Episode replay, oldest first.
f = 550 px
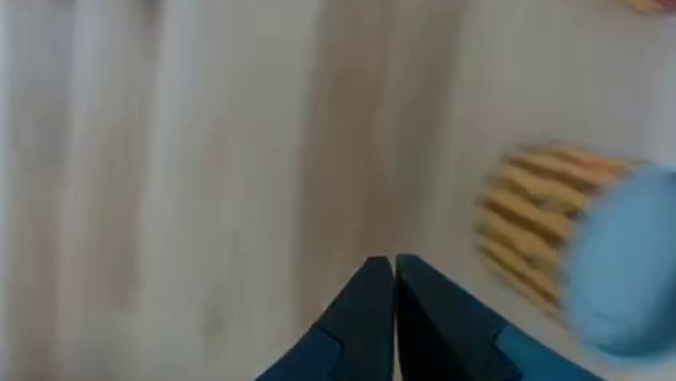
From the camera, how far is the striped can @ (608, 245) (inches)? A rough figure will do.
6 inches.
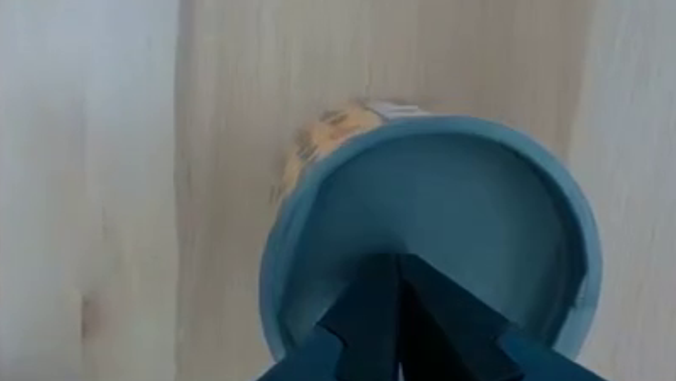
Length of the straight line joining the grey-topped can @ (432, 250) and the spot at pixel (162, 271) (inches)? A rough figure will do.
9 inches.
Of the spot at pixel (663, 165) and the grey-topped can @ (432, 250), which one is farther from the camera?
The spot at pixel (663, 165).
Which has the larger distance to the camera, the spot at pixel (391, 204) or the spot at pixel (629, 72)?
The spot at pixel (629, 72).
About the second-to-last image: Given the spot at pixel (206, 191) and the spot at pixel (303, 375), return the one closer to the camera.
The spot at pixel (303, 375).
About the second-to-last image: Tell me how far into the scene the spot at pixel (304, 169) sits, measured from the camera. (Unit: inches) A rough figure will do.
14 inches.
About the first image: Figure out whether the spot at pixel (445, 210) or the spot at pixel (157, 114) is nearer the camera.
The spot at pixel (445, 210).
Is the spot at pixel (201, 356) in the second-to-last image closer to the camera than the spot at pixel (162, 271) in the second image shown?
No.
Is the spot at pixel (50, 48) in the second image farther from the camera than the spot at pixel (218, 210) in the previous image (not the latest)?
No.
